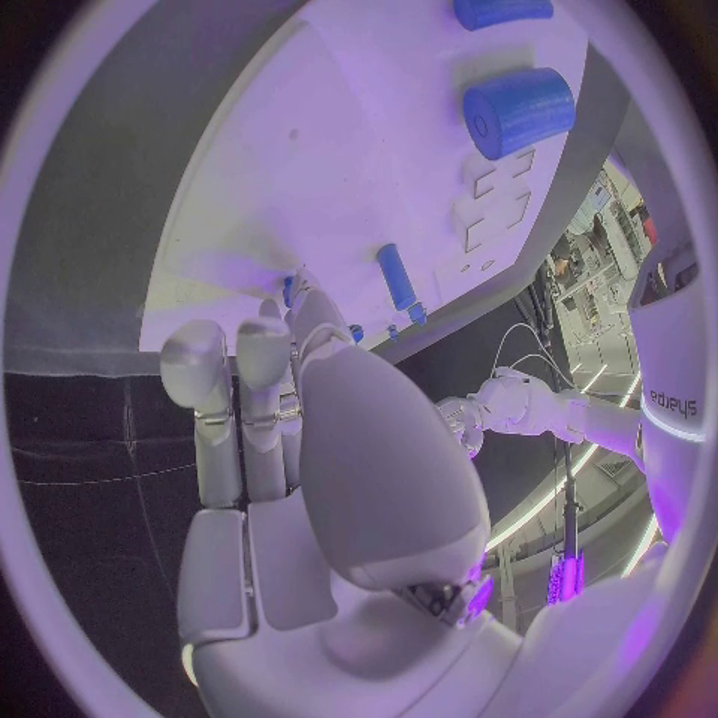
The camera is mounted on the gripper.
Query: In this picture, how far from the camera is point (422, 338)?
Result: 59.4 centimeters
Query: How far away from the viewer does point (495, 461) sit?
Result: 87.9 centimeters
Query: Tell me the distance from the viewpoint to point (407, 271).
Result: 20.5 centimeters
Query: which of point (491, 310) and point (210, 174) does the camera see from farther away
Result: point (491, 310)
Query: Would you say point (231, 256) sits under 20 centimeters away from the camera?
Result: yes
Query: What is the distance between the camera and point (491, 353)?
Result: 66.7 centimeters
